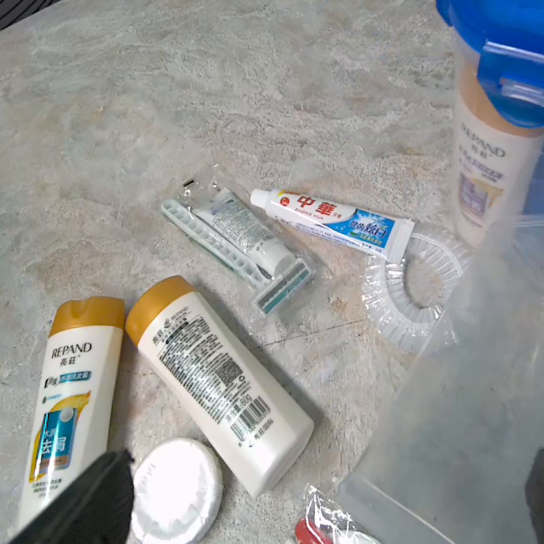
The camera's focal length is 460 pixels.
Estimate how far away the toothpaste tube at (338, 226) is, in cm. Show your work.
Physical size ≈ 10.5 cm
Endpoints: (252, 205), (406, 243)
Apparent size = √((406 - 252)² + (243 - 205)²) = 159 px
Depth = focal length · physical size / apparent size = 460 · 10.5 / 159 = 30.4 cm
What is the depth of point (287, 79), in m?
0.381
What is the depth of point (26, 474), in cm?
23.6
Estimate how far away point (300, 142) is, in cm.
34.3
